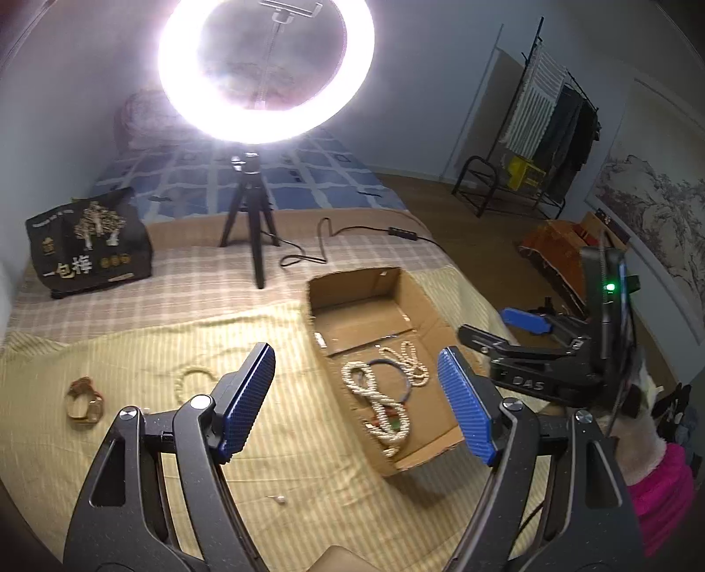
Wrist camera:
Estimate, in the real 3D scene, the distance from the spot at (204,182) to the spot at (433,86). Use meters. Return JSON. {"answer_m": 1.654}
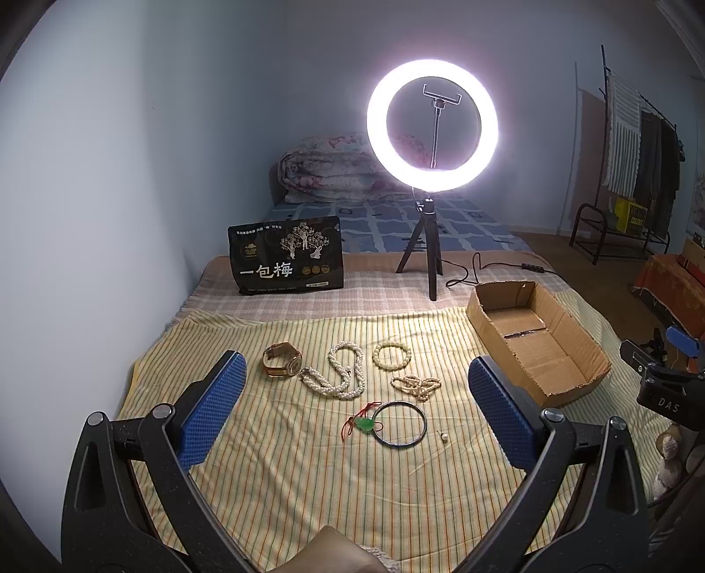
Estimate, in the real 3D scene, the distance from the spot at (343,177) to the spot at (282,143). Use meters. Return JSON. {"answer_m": 0.479}
